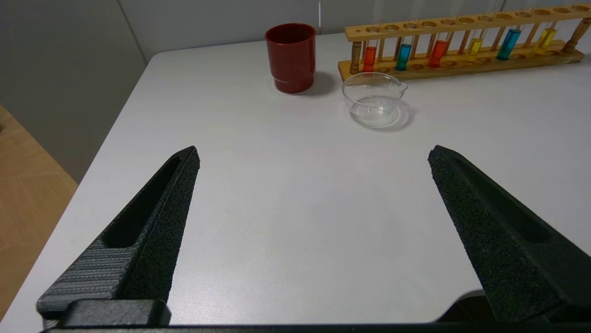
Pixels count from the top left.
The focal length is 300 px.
The range from the camera to the surface at (x=527, y=83) is 46.4 cm.
In this photo, of the surface at (x=406, y=200) and the surface at (x=279, y=311), the more distant one is the surface at (x=406, y=200).
The distance between the camera and the surface at (x=350, y=315) comes out to 25.7 cm.
A straight line from the surface at (x=406, y=58) to the surface at (x=406, y=200) would be 26.8 cm long.
The distance of the surface at (x=353, y=317) from the surface at (x=350, y=315) is about 0.3 cm.
From where the picture was taken, the surface at (x=180, y=292) is about 28.3 cm away.
